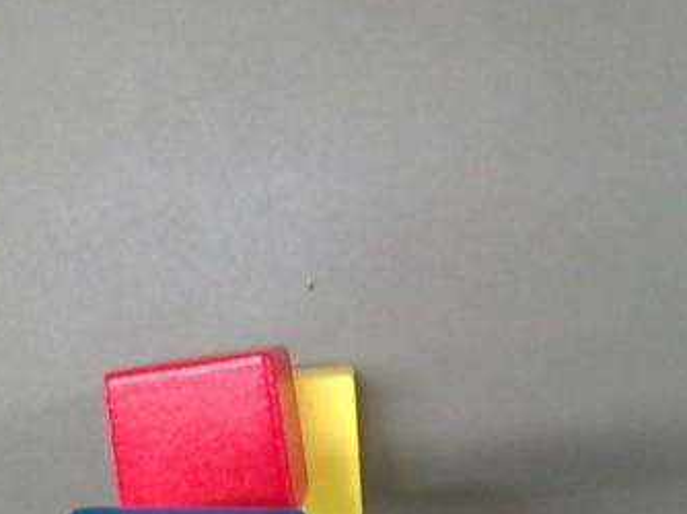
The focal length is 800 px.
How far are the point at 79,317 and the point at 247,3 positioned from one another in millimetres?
146

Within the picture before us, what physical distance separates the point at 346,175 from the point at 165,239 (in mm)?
77

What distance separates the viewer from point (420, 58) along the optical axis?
1.056ft

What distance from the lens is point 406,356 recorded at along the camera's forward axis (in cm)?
31.2

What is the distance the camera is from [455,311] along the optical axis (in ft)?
1.03

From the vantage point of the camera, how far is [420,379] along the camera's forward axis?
31.1 centimetres

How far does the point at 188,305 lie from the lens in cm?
31.6

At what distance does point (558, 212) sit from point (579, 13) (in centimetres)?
7.7

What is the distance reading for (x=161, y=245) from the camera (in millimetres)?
319

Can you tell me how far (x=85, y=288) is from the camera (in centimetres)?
31.8

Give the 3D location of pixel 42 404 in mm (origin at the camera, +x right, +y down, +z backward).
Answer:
(-124, 61, -315)

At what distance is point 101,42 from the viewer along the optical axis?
0.33m

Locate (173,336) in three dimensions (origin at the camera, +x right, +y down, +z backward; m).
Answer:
(-0.069, 0.032, -0.316)

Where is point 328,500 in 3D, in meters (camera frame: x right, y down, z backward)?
(-0.005, 0.081, -0.261)

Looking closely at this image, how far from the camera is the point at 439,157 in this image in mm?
318

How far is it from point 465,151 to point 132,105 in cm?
13.5

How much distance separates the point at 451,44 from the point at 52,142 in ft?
0.55
